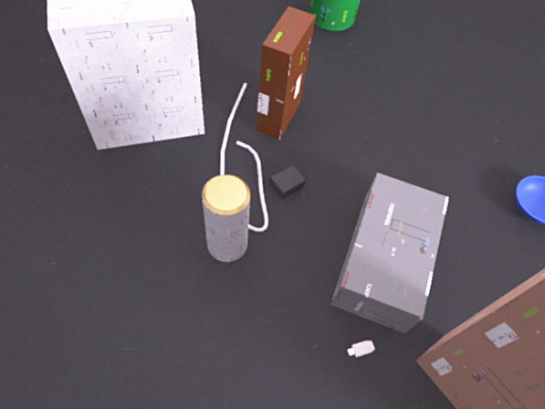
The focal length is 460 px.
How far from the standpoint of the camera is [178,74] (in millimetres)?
600

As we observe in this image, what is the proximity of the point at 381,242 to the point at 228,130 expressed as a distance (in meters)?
0.30

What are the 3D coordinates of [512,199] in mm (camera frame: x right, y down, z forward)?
(364, -8, 694)

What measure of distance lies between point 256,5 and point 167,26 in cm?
40.0

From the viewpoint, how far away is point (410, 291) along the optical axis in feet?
1.75

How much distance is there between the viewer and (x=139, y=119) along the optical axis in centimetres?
65.1

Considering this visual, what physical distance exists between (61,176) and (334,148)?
40.7 cm

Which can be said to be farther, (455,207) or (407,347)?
(455,207)

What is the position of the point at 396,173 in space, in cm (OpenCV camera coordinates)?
(19.1, -4.7, 70.2)

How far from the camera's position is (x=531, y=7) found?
947 millimetres

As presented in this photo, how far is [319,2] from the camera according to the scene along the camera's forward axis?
2.693 feet

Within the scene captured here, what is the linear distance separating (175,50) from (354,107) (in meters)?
0.33

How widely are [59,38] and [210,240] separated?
0.29m

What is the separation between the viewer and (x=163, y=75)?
595 millimetres

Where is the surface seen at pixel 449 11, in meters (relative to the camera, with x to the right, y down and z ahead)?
(0.355, -0.387, 0.920)

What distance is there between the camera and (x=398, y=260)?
0.55 metres

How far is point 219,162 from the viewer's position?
27.09 inches

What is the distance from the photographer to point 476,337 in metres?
0.43

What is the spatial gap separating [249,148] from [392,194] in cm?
22.8
